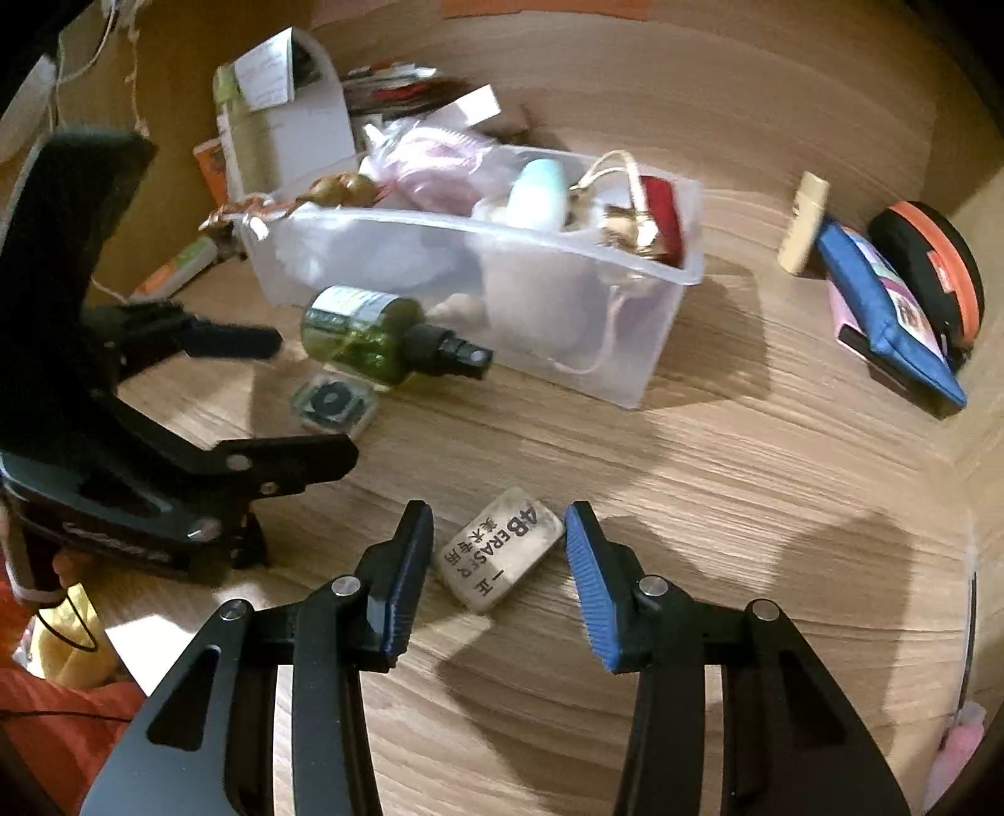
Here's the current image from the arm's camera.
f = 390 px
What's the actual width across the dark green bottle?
4.1 cm.

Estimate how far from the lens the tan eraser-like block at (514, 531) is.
11.7 cm.

